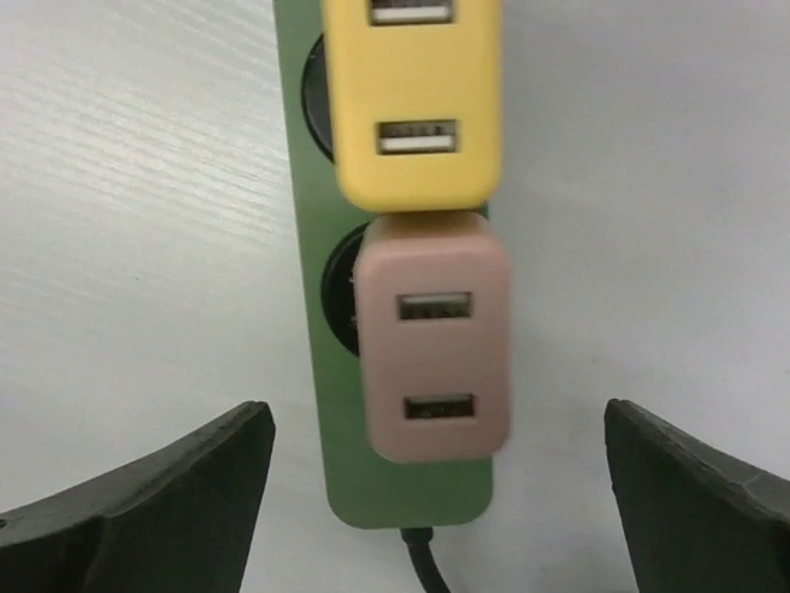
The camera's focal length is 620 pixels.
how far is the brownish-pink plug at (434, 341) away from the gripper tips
About 4.8 centimeters
